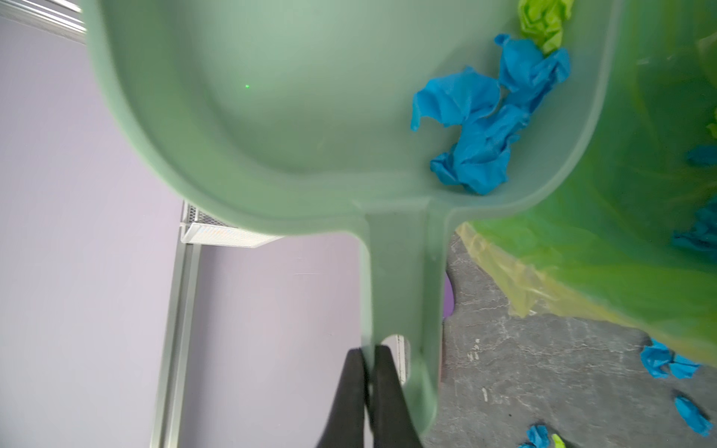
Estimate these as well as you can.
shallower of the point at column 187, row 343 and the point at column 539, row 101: The point at column 539, row 101.
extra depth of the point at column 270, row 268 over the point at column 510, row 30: 363mm.
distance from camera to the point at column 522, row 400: 334mm.
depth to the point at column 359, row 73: 90mm.
